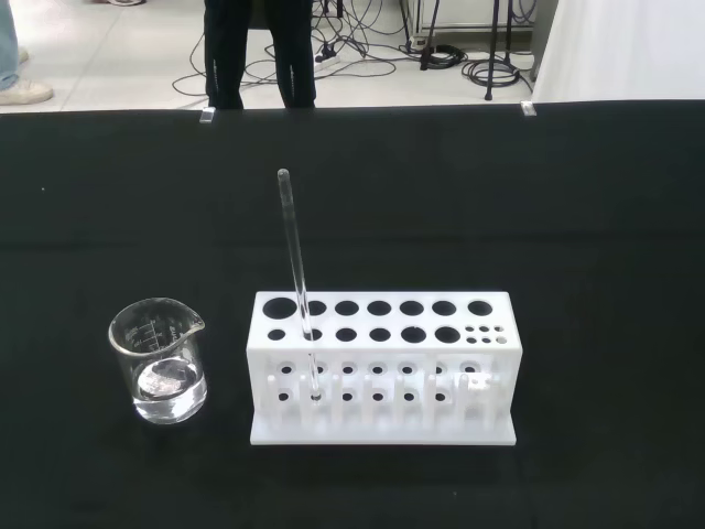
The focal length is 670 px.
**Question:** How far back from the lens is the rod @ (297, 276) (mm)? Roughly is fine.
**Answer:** 524

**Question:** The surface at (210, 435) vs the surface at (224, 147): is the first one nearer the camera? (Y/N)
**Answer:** Y

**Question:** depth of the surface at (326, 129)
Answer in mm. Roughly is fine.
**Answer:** 1014

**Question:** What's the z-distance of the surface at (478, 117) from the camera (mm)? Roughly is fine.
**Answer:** 1043

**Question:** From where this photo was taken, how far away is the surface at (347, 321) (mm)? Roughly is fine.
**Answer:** 578

